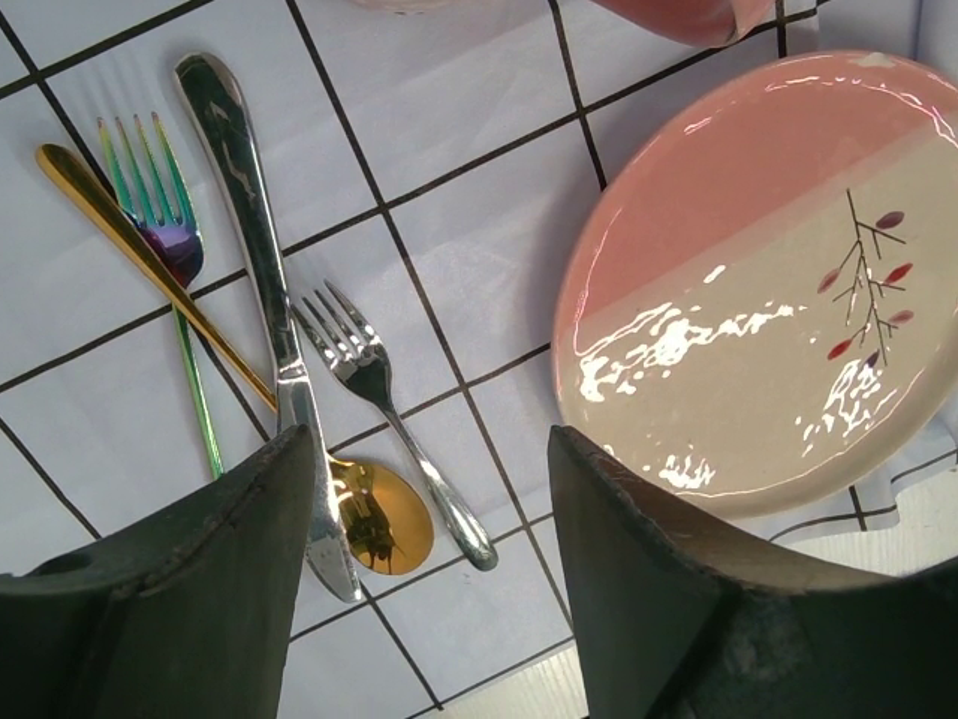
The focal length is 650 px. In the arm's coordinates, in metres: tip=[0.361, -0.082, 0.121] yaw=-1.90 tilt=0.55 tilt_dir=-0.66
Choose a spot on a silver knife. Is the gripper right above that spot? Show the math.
Silver knife: at (207, 81)
Where the gripper would land: (379, 309)
Error right in the picture: about -0.052 m
Error up in the picture: about 0.082 m
Picture right, in the arm's axes = (cos(yaw), sin(yaw)) = (cos(-1.90), sin(-1.90)) = (-0.323, -0.946)
Picture up, in the arm's axes = (-sin(yaw), cos(yaw)) = (0.946, -0.323)
Move = error right * picture right + error up * picture up = -0.052 * (-0.323, -0.946) + 0.082 * (0.946, -0.323) = (0.094, 0.023) m
Goal = tip + move = (0.361, -0.082) + (0.094, 0.023) = (0.455, -0.059) m
Distance to move = sqrt(0.094^2 + 0.023^2) = 0.097 m
Lined up (within 0.02 m)? 0.097 >= 0.02, so no
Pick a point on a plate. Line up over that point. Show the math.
Plate: at (789, 268)
Where the gripper would land: (379, 309)
Error right in the picture: about 0.176 m
Error up in the picture: about 0.008 m
Picture right, in the arm's axes = (cos(yaw), sin(yaw)) = (cos(-1.90), sin(-1.90)) = (-0.323, -0.946)
Picture up, in the arm's axes = (-sin(yaw), cos(yaw)) = (0.946, -0.323)
Move = error right * picture right + error up * picture up = 0.176 * (-0.323, -0.946) + 0.008 * (0.946, -0.323) = (-0.049, -0.169) m
Goal = tip + move = (0.361, -0.082) + (-0.049, -0.169) = (0.312, -0.251) m
Distance to move = sqrt((-0.049)^2 + (-0.169)^2) = 0.176 m
Lined up to begin with (within 0.02 m)? 0.176 >= 0.02, so no
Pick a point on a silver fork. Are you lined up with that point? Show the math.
Silver fork: at (357, 358)
Where the gripper would land: (379, 309)
Error right in the picture: about -0.009 m
Error up in the picture: about -0.019 m
Picture right, in the arm's axes = (cos(yaw), sin(yaw)) = (cos(-1.90), sin(-1.90)) = (-0.323, -0.946)
Picture up, in the arm's axes = (-sin(yaw), cos(yaw)) = (0.946, -0.323)
Move = error right * picture right + error up * picture up = -0.009 * (-0.323, -0.946) + (-0.019) * (0.946, -0.323) = (-0.015, 0.015) m
Goal = tip + move = (0.361, -0.082) + (-0.015, 0.015) = (0.346, -0.067) m
Distance to move = sqrt((-0.015)^2 + 0.015^2) = 0.021 m
Lined up (within 0.02 m)? 0.021 >= 0.02, so no
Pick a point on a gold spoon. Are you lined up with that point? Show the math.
Gold spoon: at (388, 523)
Where the gripper would land: (379, 309)
Error right in the picture: about 0.000 m
Error up in the picture: about -0.096 m
Picture right, in the arm's axes = (cos(yaw), sin(yaw)) = (cos(-1.90), sin(-1.90)) = (-0.323, -0.946)
Picture up, in the arm's axes = (-sin(yaw), cos(yaw)) = (0.946, -0.323)
Move = error right * picture right + error up * picture up = 0.000 * (-0.323, -0.946) + (-0.096) * (0.946, -0.323) = (-0.091, 0.031) m
Goal = tip + move = (0.361, -0.082) + (-0.091, 0.031) = (0.270, -0.051) m
Distance to move = sqrt((-0.091)^2 + 0.031^2) = 0.096 m
Lined up (within 0.02 m)? 0.096 >= 0.02, so no
